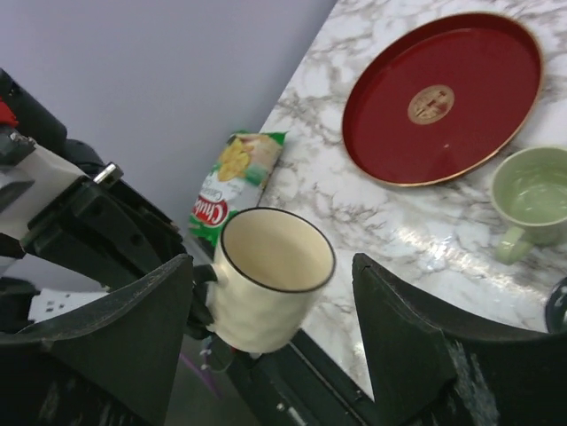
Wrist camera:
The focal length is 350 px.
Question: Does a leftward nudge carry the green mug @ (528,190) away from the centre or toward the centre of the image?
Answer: Toward the centre.

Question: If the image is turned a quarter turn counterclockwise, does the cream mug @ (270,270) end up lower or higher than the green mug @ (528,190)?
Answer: Lower.

